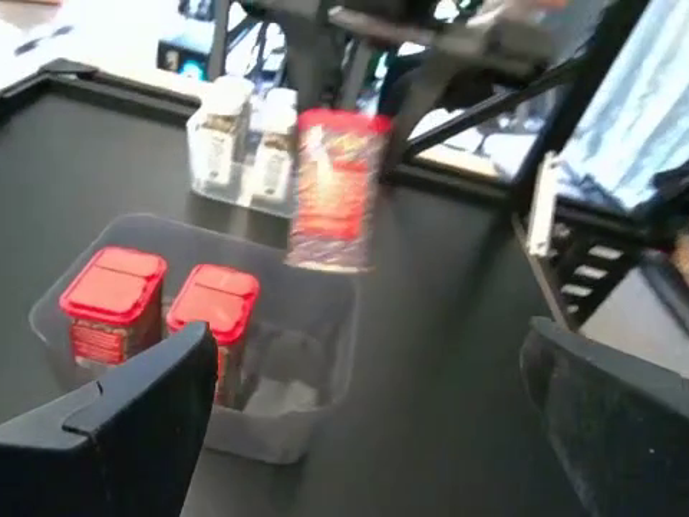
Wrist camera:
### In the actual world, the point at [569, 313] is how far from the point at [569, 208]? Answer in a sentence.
The vector from the point at [569, 313] to the point at [569, 208] has a length of 10.2 inches.

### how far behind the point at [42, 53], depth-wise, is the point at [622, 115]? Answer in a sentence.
The point at [622, 115] sits deeper in the scene than the point at [42, 53], by 19.0 inches.

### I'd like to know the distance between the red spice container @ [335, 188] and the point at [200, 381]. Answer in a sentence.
The Euclidean distance from the red spice container @ [335, 188] to the point at [200, 381] measures 6.5 inches.

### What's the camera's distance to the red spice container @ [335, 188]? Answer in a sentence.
In camera coordinates, the red spice container @ [335, 188] has a depth of 9.6 inches.

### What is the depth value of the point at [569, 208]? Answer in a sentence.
Seen from the camera, the point at [569, 208] lies at a depth of 29.9 inches.

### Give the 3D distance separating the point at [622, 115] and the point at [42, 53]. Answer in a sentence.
As the crow flies, the point at [622, 115] to the point at [42, 53] is 150.2 inches.

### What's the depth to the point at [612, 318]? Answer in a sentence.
From where the picture was taken, the point at [612, 318] is about 84.8 inches away.

